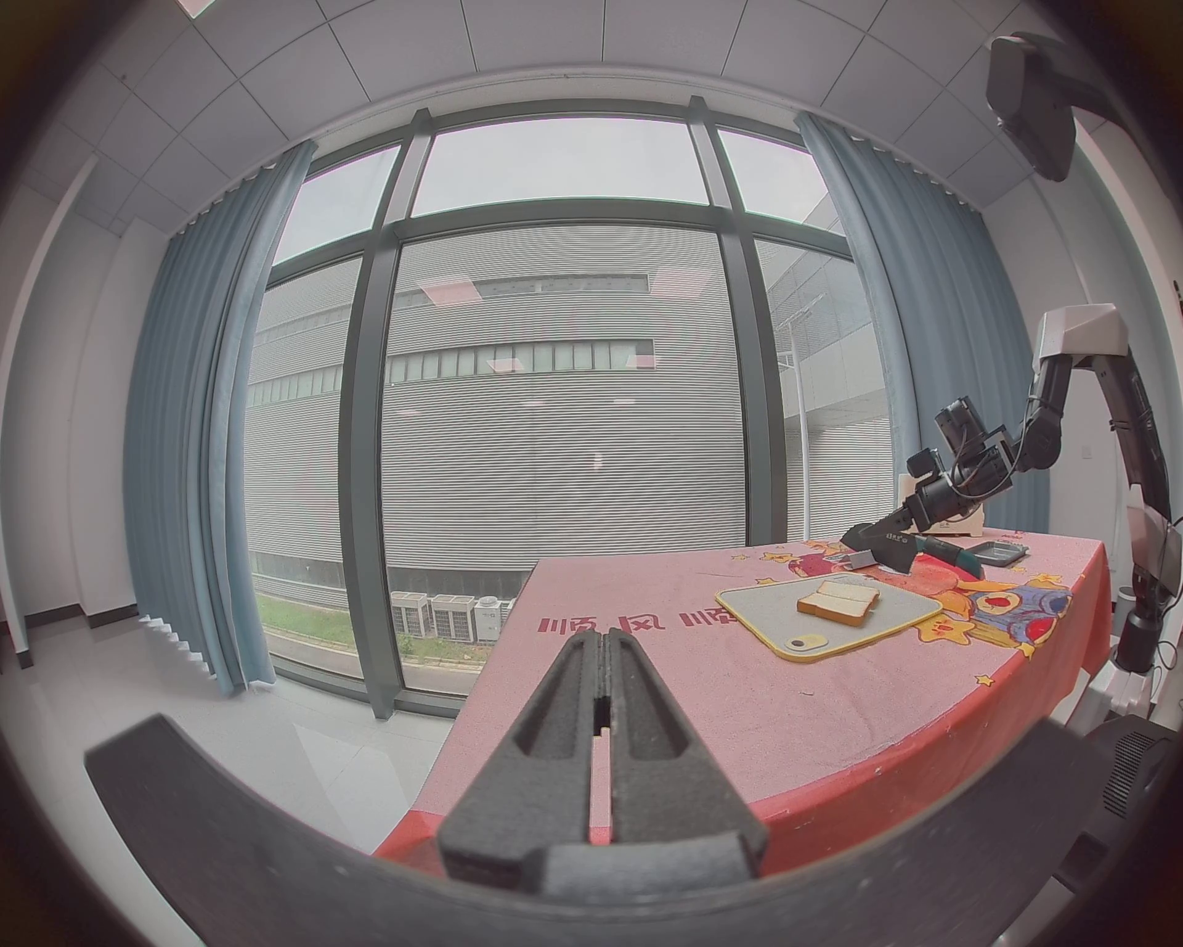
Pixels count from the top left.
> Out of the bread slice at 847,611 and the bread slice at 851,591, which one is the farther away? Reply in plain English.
From the camera's viewpoint, the farther of the bread slice at 847,611 and the bread slice at 851,591 is the bread slice at 851,591.
